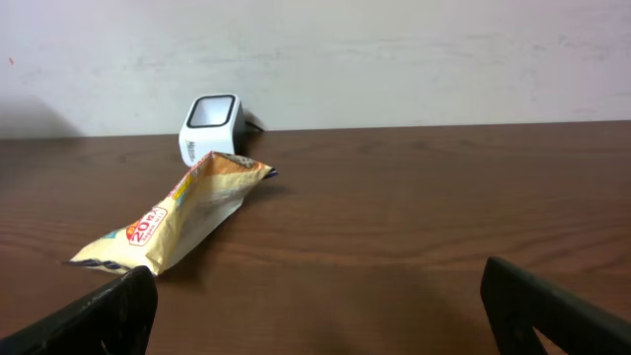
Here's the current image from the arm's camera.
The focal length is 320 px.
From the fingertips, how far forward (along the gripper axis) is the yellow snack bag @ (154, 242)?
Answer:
The yellow snack bag @ (154, 242): 16 centimetres.
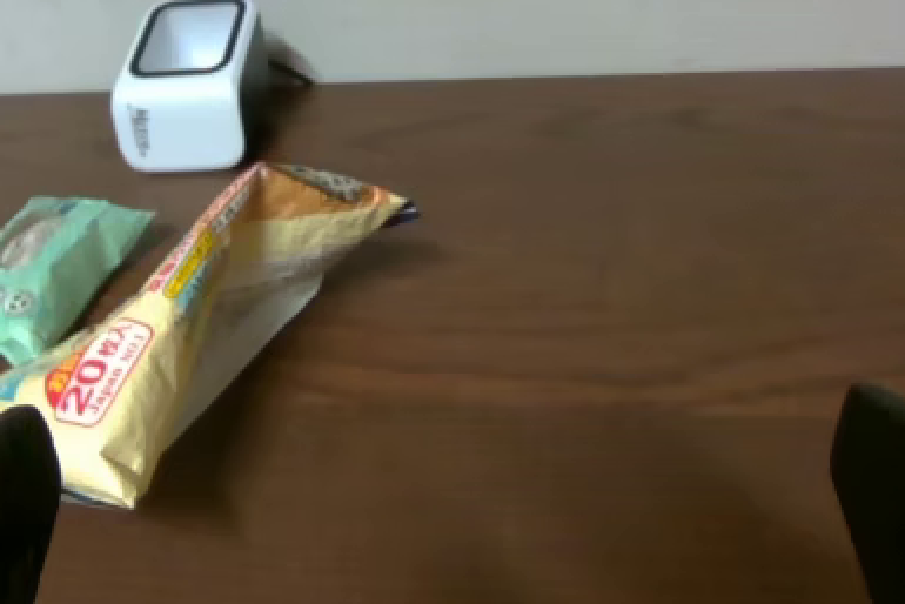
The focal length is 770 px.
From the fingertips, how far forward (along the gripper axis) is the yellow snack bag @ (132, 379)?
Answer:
The yellow snack bag @ (132, 379): 13 centimetres.
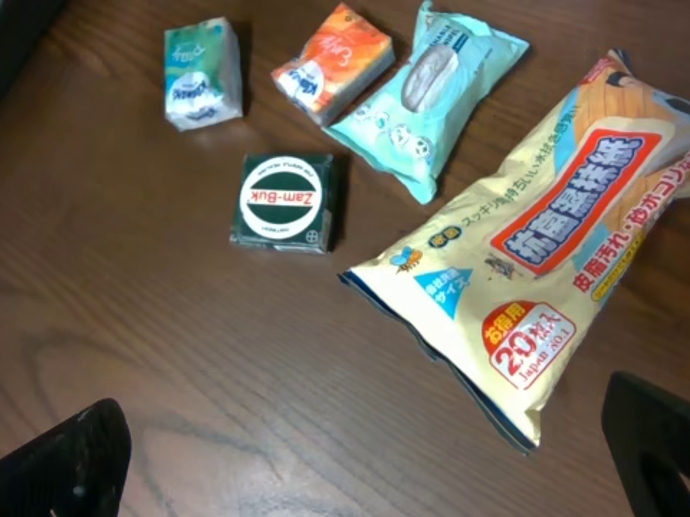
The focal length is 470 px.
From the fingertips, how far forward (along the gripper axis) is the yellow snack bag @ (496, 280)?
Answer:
The yellow snack bag @ (496, 280): 13 centimetres.
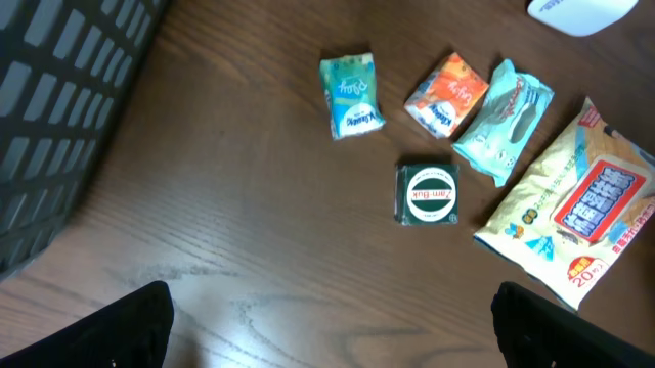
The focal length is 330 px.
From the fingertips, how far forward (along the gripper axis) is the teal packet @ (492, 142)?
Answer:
The teal packet @ (492, 142): 25 centimetres.
